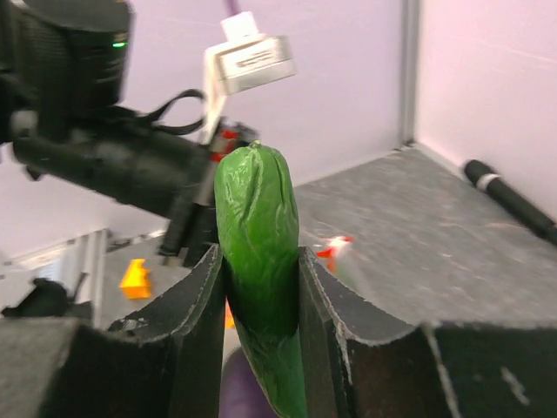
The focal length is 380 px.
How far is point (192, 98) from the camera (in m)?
0.715
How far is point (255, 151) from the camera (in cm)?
12.0
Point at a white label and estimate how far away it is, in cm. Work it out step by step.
Position in the image: (246, 60)
Edges: (223, 68), (279, 48)
Size in the image = √((279 - 223)² + (68 - 48)²) = 59 px
True size ≈ 3.5 cm
Depth = focal length · true size / size in the image = 380 · 3.5 / 59 = 22.5 cm
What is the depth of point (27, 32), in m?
0.174
